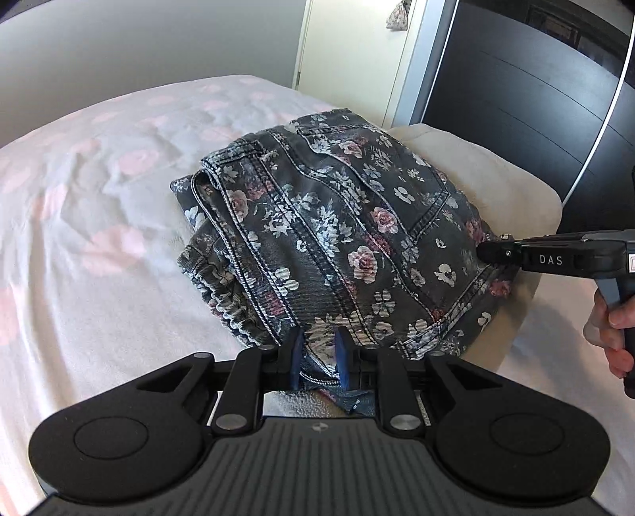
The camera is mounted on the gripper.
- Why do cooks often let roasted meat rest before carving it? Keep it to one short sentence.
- Resting helps the meat hold on to its juices when it is cut.
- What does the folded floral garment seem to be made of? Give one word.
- Denim
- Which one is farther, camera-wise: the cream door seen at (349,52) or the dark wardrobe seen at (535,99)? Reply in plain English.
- The cream door is farther.
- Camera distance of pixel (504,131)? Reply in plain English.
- Somewhere near 107 cm.
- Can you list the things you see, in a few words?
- Folded floral garment, bedding, door, dark panels, grippers, hand
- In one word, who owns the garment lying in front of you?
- Unknown
